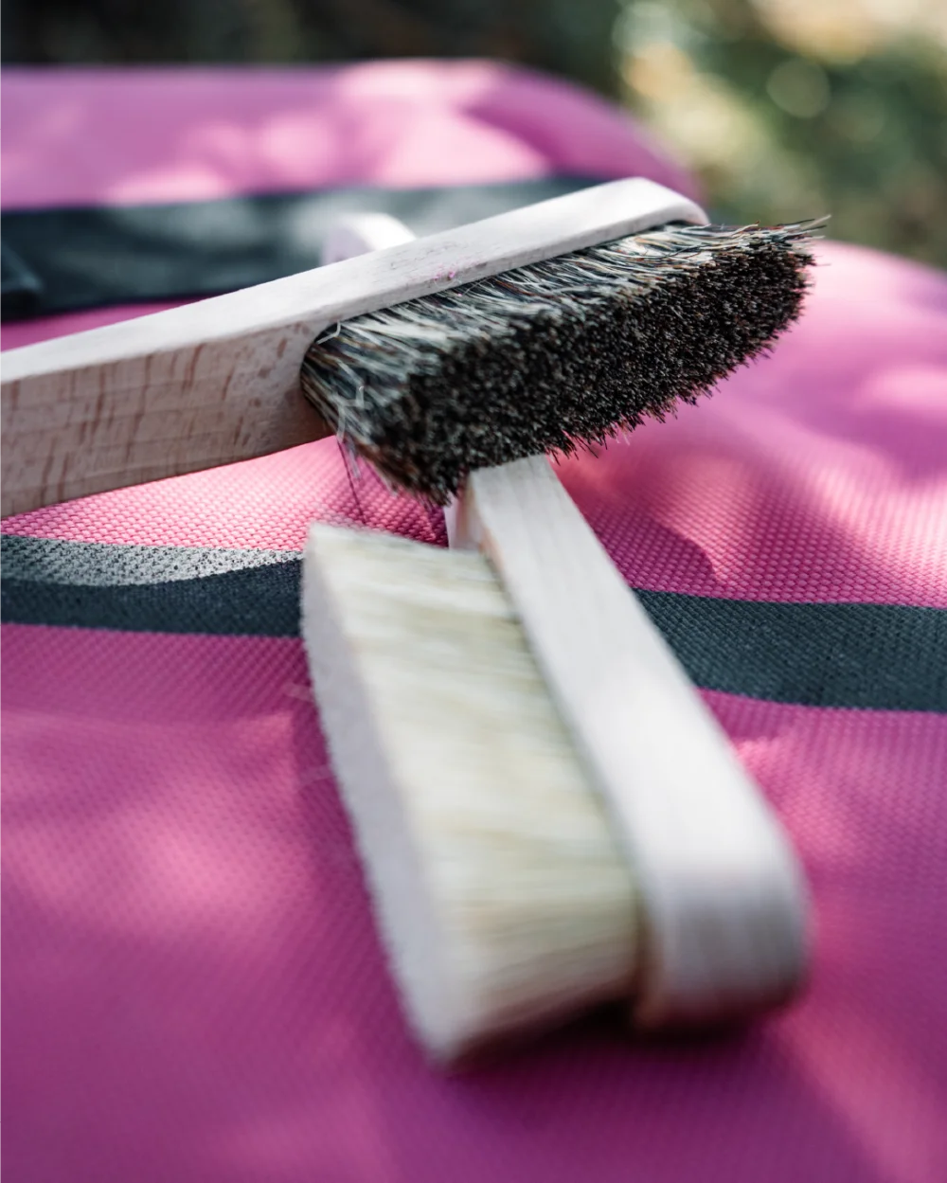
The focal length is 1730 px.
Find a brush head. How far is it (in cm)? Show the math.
Location: (553, 350)
Opposite edges: (330, 421), (805, 269)
Span in pixels = sqrt((805 - 330)^2 + (421 - 269)^2) = 499 px
True span: about 8.8 cm
Distance = focal length * true span / span in pixels = 1730 * 8.8 / 499 = 30.5 cm
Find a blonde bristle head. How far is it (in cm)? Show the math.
Location: (464, 790)
Opposite edges: (369, 535), (544, 1022)
Span in pixels = sqrt((544 - 369)^2 + (1022 - 535)^2) = 517 px
True span: about 7.2 cm
Distance = focal length * true span / span in pixels = 1730 * 7.2 / 517 = 24.1 cm
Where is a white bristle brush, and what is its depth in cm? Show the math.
Location: (539, 770)
Opposite edges: (327, 250), (663, 1025)
Span in pixels = sqrt((663 - 327)^2 + (1025 - 250)^2) = 845 px
True span: about 11.7 cm
Distance = focal length * true span / span in pixels = 1730 * 11.7 / 845 = 24.0 cm
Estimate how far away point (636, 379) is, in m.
0.319
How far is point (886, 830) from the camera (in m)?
0.267
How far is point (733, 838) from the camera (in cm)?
22.8
